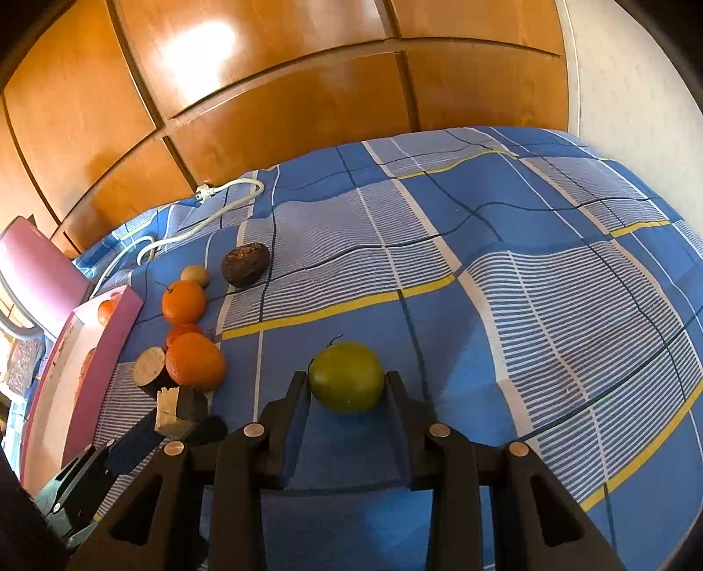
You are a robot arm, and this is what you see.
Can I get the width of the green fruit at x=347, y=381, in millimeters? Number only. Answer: 32
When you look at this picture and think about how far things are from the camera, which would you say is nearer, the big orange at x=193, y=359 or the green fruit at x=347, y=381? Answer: green fruit
